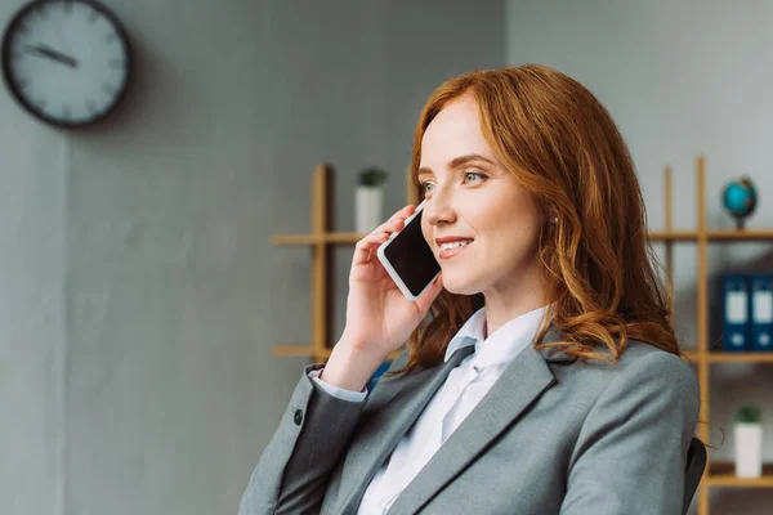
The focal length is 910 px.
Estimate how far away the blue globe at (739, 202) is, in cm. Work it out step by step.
Endpoints: (741, 177), (740, 228)
Actual span ≈ 20.2 cm
Span in the image = √((741 - 740)² + (228 - 177)²) = 51 px
Distance = focal length · actual span / span in the image = 910 · 20.2 / 51 = 360.4 cm
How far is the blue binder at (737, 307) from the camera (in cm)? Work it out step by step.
Endpoints: (735, 273), (735, 351)
Actual span ≈ 29.9 cm
Span in the image = 351 - 273 = 78 px
Distance = focal length · actual span / span in the image = 910 · 29.9 / 78 = 348.8 cm
